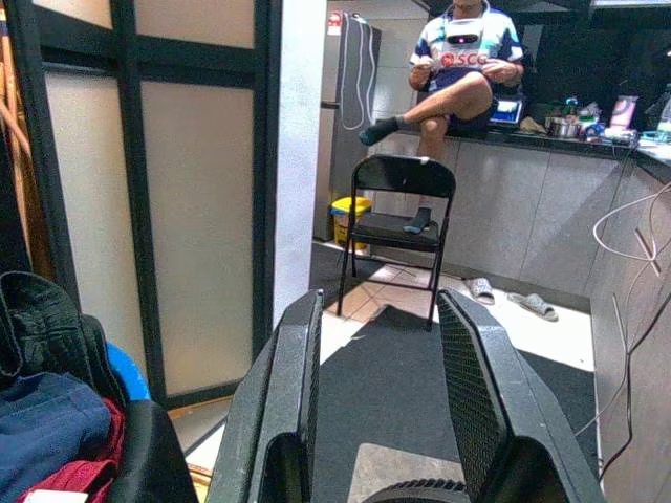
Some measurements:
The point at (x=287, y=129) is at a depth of 1106 mm.
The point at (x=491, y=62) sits 1729 mm from the camera.
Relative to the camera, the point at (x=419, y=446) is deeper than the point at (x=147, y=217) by 163 mm.
